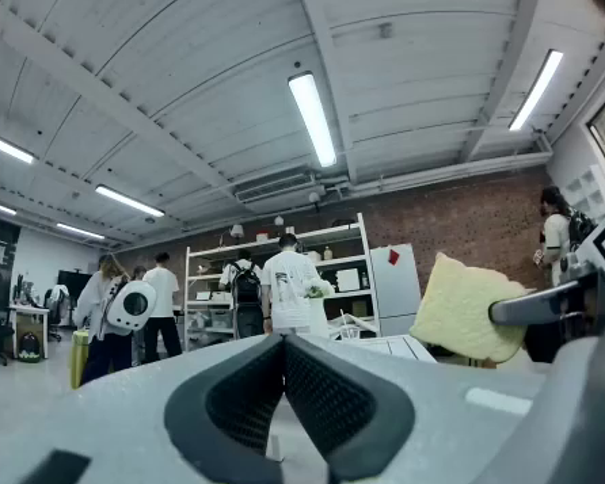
Next, the distance between point 99,224 and point 143,117. (Unit: feet) Format: JSON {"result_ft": 13.6}
Need depth of point 99,224 from the camera. (Unit: feet) Format: JSON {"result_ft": 12.4}
Give me the range from the camera to point 414,311. (Unit: feet) Format: JSON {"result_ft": 7.5}
Measure how far point 414,311 and point 301,134 are from each other. (Unit: feet) Format: JSON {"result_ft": 8.5}
In terms of distance to the camera, which is greater: point 379,174 or point 301,134? Format: JSON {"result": "point 379,174"}
Tell which is farther away: point 143,117 or point 121,228. Format: JSON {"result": "point 121,228"}
what's the real distance point 121,228 to point 456,242
(Unit: feet) Format: JSON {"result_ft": 23.6}
Quick one: depth of point 456,242, in feet? Format: JSON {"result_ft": 9.5}
